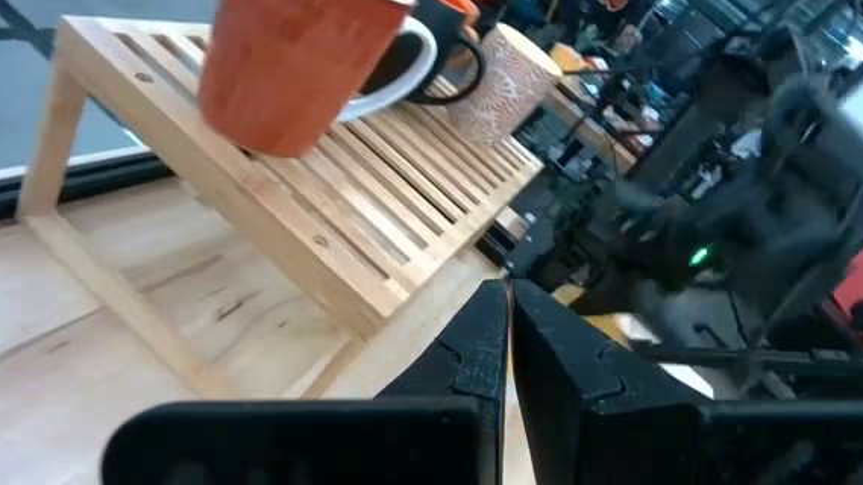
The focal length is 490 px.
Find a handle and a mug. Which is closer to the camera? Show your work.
Handle: pixel (375, 100), depth ≈ 33.4 cm
Mug: pixel (317, 2), depth ≈ 23.8 cm
Depths: 23.8 < 33.4
Answer: mug
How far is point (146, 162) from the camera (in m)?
0.454
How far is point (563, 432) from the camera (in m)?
0.068
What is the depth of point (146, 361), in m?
0.342
